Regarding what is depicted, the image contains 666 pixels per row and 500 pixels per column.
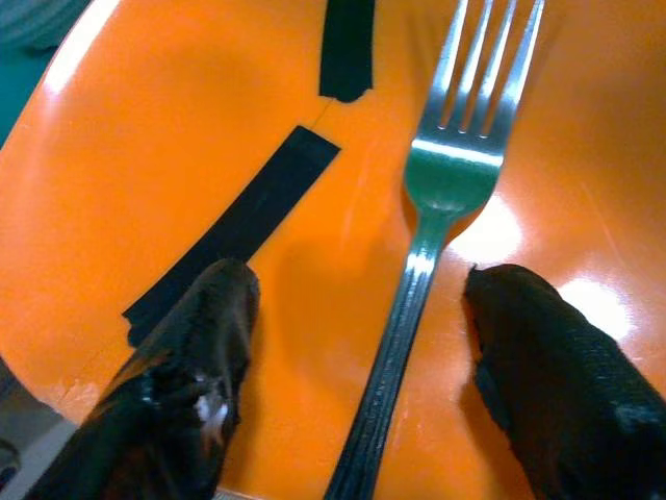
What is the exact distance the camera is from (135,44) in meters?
0.142

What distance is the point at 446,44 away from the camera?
121mm

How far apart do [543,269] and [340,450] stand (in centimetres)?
6.6

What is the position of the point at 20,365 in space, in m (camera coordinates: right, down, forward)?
(-0.085, 0.033, 0.114)

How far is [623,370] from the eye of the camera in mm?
62

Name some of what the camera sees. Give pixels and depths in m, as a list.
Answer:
- fork [442, 199]: 0.110 m

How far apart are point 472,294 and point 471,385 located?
0.021m

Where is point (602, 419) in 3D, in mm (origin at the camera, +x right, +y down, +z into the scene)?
(38, 24, 59)

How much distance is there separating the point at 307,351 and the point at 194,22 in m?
0.117

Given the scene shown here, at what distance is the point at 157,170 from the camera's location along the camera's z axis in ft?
0.438

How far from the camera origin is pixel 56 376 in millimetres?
114

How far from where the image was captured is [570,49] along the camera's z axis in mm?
118

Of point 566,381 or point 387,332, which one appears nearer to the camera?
point 566,381

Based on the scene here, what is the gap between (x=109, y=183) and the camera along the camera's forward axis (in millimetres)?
133

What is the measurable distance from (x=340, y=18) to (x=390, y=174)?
0.192ft

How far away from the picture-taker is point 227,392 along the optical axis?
69mm

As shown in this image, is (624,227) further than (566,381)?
Yes
